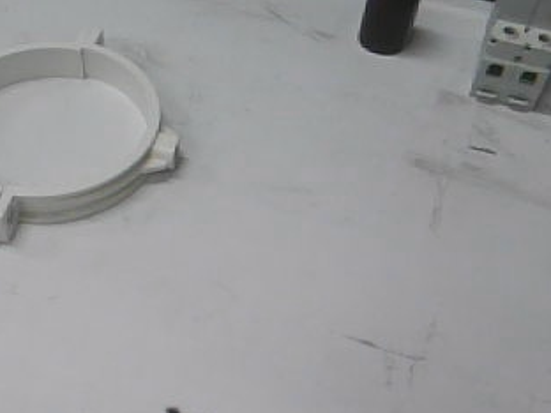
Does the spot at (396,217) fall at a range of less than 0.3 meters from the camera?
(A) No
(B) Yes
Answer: A
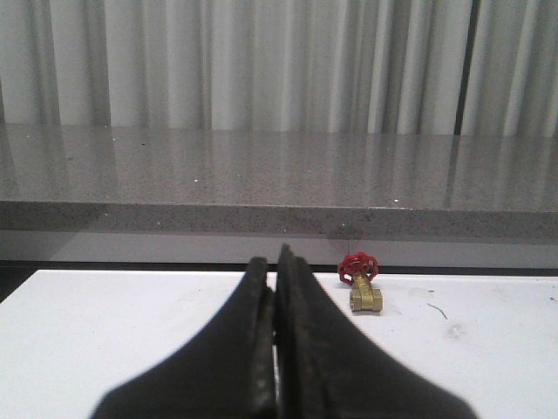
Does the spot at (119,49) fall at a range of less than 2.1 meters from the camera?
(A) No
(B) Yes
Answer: B
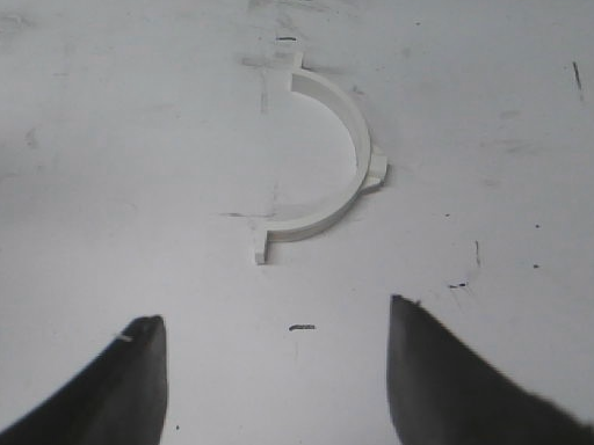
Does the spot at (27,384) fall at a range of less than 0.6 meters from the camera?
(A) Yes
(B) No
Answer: A
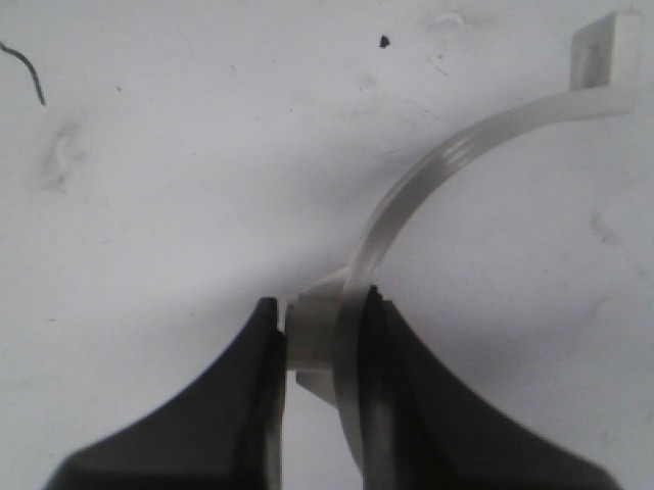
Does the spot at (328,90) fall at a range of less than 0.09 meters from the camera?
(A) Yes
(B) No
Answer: B
